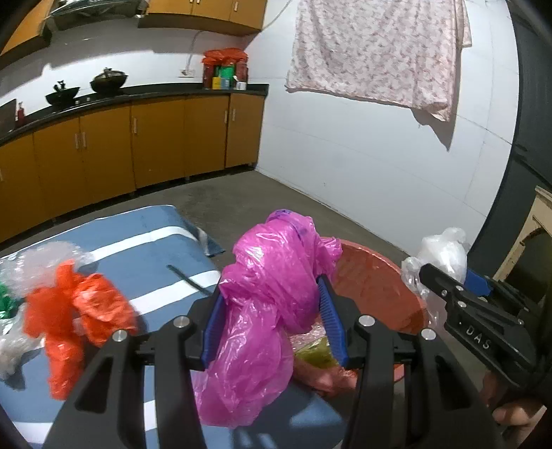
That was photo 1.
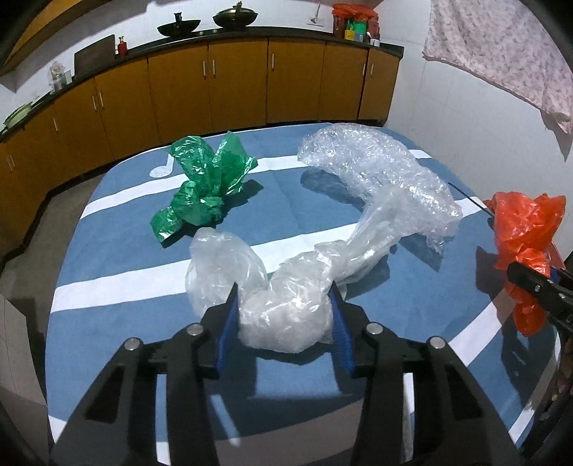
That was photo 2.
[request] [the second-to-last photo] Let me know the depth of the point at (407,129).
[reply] 39.4 inches
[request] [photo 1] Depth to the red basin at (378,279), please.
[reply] 14.0 inches
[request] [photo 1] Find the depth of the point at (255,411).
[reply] 3.1 inches
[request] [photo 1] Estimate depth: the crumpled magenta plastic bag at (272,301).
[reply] 3.9 inches
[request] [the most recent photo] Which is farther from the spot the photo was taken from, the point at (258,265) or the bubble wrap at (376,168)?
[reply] the bubble wrap at (376,168)
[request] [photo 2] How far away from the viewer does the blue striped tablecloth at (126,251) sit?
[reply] 6.3 inches
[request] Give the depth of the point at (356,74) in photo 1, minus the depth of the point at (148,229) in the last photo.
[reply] 35.6 inches
